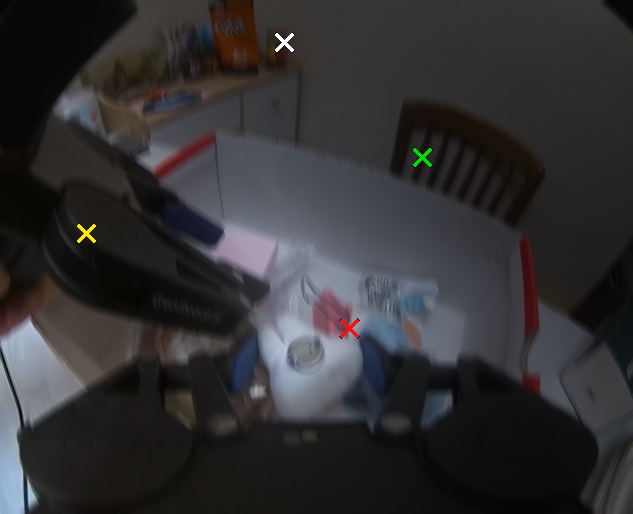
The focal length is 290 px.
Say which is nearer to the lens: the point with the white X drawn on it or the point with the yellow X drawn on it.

the point with the yellow X drawn on it

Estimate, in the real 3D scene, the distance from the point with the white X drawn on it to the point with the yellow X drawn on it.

96.7 centimeters

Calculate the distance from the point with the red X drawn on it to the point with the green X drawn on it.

80.7 centimeters

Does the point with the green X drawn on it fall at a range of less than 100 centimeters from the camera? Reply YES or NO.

YES

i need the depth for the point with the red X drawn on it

21.3 centimeters

